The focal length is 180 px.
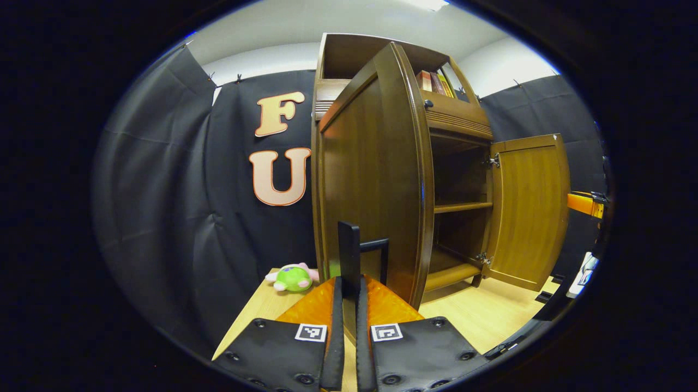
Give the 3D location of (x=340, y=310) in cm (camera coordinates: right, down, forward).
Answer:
(-0.5, 7.5, 8.4)

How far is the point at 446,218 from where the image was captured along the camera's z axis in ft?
2.422

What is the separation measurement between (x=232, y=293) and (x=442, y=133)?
120.2cm

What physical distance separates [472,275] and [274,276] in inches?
30.39

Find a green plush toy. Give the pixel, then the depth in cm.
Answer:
(292, 278), 55.0 cm

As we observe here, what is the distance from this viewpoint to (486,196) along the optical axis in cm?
46.6

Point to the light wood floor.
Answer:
(491, 316)

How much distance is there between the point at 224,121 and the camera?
72.9 cm

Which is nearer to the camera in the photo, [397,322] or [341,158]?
[397,322]

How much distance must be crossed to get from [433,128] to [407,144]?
1.177 feet

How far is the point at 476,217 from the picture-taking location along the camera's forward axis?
1.731ft

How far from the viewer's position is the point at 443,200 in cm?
70.4

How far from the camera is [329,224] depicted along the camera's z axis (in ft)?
1.139

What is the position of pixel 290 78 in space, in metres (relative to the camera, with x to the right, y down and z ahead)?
(-0.370, -0.876, 0.815)

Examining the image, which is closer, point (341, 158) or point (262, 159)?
point (341, 158)

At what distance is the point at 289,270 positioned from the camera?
57.5cm

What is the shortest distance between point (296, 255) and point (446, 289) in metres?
0.732

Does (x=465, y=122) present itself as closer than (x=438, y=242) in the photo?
Yes

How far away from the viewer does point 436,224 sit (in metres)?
0.796
